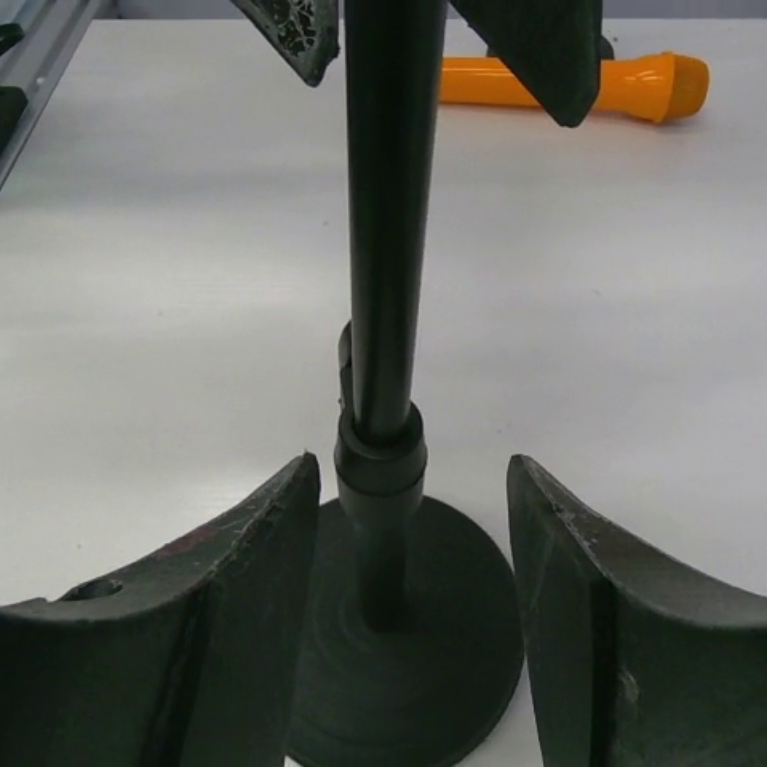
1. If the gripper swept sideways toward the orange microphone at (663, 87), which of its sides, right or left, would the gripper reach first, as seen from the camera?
left
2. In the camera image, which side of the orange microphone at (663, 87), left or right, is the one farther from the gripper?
right
